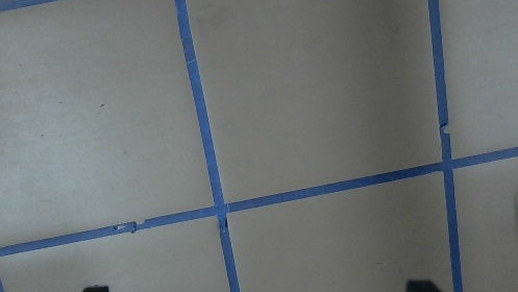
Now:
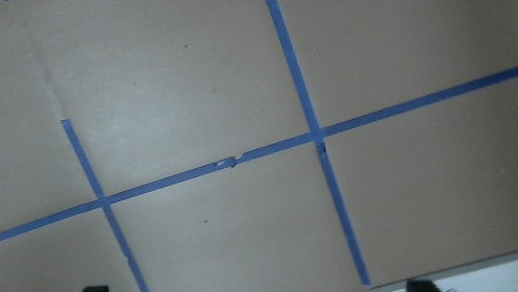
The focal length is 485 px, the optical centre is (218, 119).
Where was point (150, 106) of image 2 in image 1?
[55, 160]
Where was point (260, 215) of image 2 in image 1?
[153, 284]
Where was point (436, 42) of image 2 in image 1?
[339, 137]
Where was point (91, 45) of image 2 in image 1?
[1, 89]
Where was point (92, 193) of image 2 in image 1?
out of view
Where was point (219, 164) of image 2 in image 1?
[119, 228]
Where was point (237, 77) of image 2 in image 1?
[149, 143]
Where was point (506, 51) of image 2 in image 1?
[398, 154]
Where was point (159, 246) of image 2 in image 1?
out of view
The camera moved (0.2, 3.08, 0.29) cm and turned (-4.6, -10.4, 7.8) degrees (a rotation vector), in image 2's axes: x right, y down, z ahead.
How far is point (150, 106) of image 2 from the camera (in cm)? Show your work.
In image 1: (55, 160)
Lens distortion: small
With the camera's turn undone = (55, 160) rotated by (4.6, 10.4, -7.8) degrees = (153, 135)
Shift in y = 135 - 106 = 29 px
Pixels from centre = 135 - 119 = 16 px
Depth = (focal length * move down - pixels from centre * move ahead) / shift = (485 * 3.08 - 16 * 0.29) / 29 = (1493.8 - 4.64) / 29 = 1489.16 / 29 = 51.4 cm
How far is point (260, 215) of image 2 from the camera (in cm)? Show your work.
In image 1: (153, 284)
Lens distortion: small
With the camera's turn undone = (153, 284) rotated by (4.6, 10.4, -7.8) degrees = (261, 242)
Shift in y = 242 - 215 = 27 px
Pixels from centre = 242 - 119 = 123 px
Depth = (focal length * move down - pixels from centre * move ahead) / shift = (485 * 3.08 - 123 * 0.29) / 27 = (1493.8 - 35.67) / 27 = 1458.13 / 27 = 54.0 cm
